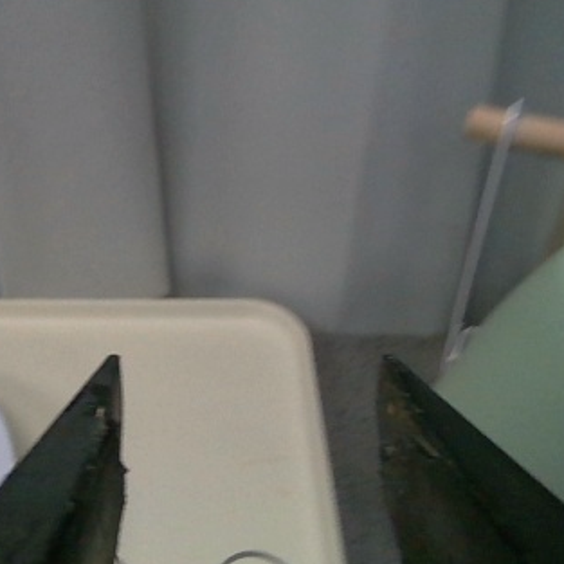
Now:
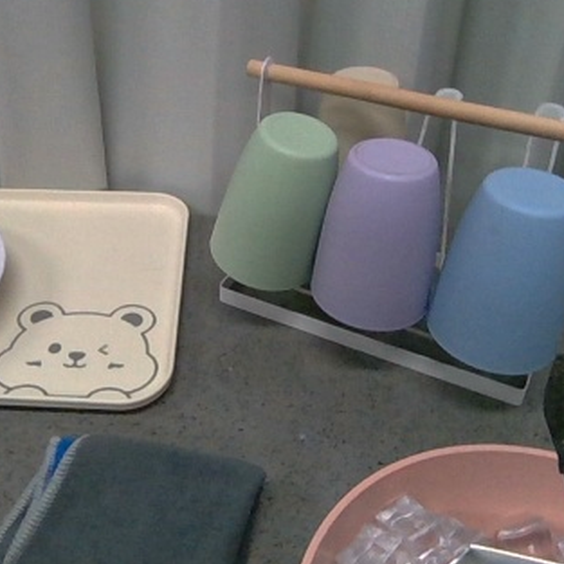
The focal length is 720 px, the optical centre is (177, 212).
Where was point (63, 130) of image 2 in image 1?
[99, 215]
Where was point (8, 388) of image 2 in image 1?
out of view
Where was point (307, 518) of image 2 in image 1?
out of view
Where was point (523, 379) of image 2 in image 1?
out of view
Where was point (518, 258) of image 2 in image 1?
out of view
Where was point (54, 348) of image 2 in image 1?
out of view
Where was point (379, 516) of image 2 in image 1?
out of view
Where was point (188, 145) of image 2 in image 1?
[306, 230]
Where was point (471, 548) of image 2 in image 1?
out of view
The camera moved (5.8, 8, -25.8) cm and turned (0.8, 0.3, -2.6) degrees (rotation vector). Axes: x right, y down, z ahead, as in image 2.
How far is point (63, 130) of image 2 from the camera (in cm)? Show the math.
Same point in image 1: (99, 215)
Lens distortion: small
Corrected for the turn = (99, 215) rotated by (-0.8, -0.3, 2.6) degrees = (95, 221)
Disparity in y = 221 - 130 = 91 px
Pixels from centre = 221 - 212 = 9 px
Depth = (focal length * move down - pixels from centre * move ahead) / disparity = (720 * 8 - 9 * (-25.8)) / 91 = (5760 - (-232.2)) / 91 = 5992.2 / 91 = 65.8 cm
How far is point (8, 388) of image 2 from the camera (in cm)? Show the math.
Same point in image 1: out of view, so can't triangulate
Depth by eye: about 48.9 cm
